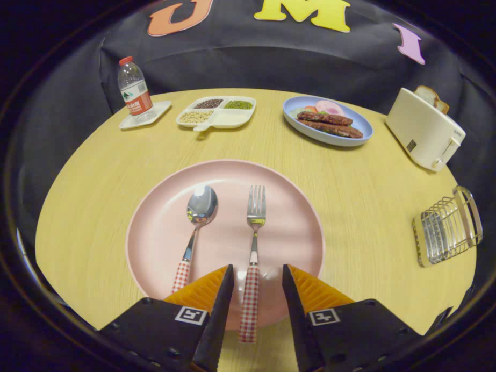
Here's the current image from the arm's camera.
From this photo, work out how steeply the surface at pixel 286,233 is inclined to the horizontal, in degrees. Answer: approximately 9 deg
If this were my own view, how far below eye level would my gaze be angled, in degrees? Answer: approximately 55 deg
